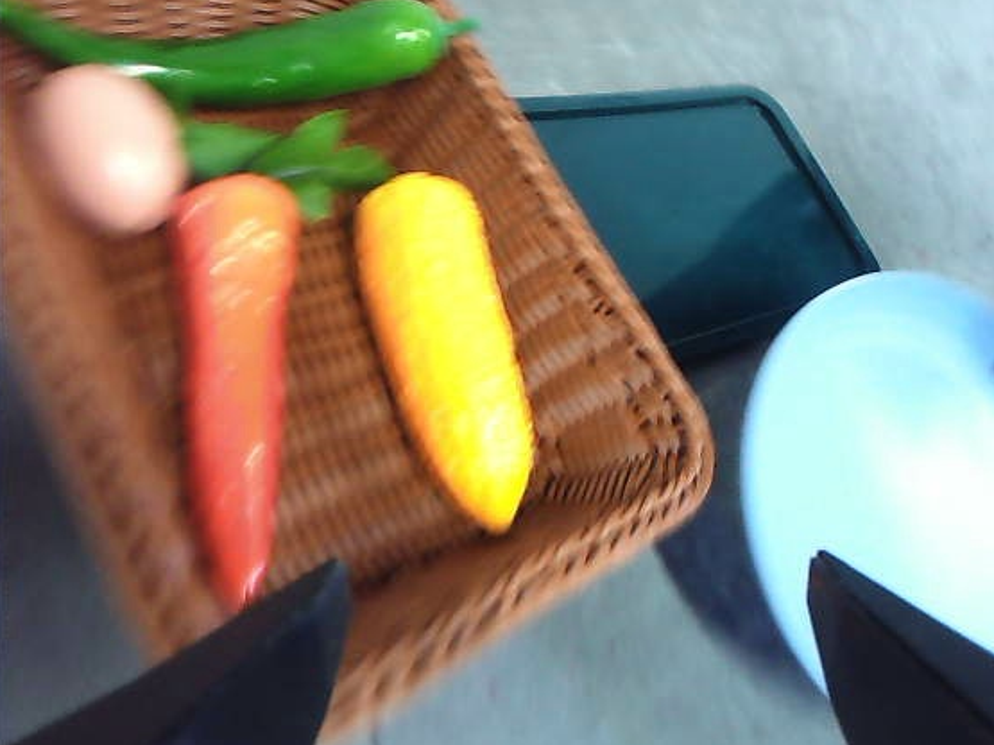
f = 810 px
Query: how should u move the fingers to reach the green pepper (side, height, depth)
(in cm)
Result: The fingertips need to go 12.6 cm to the left, 7.9 cm up and 24.3 cm forward.
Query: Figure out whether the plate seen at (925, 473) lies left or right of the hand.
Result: I'm going with right.
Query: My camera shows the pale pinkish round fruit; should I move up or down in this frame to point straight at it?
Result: Head up to aim at the pale pinkish round fruit.
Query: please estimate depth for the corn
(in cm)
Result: About 28.4 cm from the camera.
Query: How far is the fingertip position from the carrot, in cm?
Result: Distance is 17.9 cm.
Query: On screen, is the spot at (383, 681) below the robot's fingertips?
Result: Yes.
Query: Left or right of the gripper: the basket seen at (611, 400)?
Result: Right, that's it.
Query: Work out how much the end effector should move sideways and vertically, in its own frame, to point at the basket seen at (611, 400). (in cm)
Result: Aligning the claw with the basket seen at (611, 400) in the gripper's own frame takes 1.1 cm to the right and 4.9 cm down.
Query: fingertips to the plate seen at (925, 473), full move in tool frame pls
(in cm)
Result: The hand-frame displacement from the fingertips to the plate seen at (925, 473) is 16.0 cm to the right, 10.3 cm down and 23.9 cm forward.
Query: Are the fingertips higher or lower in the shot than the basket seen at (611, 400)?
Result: In the shot, the fingertips appear lower than the basket seen at (611, 400).
